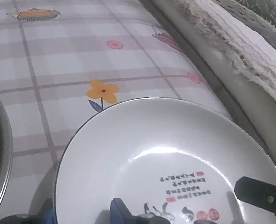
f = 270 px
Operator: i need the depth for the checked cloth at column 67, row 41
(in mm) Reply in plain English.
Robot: About 318 millimetres from the camera.
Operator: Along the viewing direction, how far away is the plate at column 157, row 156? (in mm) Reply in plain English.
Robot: The plate at column 157, row 156 sits about 213 millimetres away.
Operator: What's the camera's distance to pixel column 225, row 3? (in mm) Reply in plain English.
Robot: 488 millimetres or so.
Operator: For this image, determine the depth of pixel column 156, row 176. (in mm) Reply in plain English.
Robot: It's about 199 millimetres away.
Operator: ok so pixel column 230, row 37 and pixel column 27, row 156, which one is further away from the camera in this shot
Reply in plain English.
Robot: Farther: pixel column 230, row 37
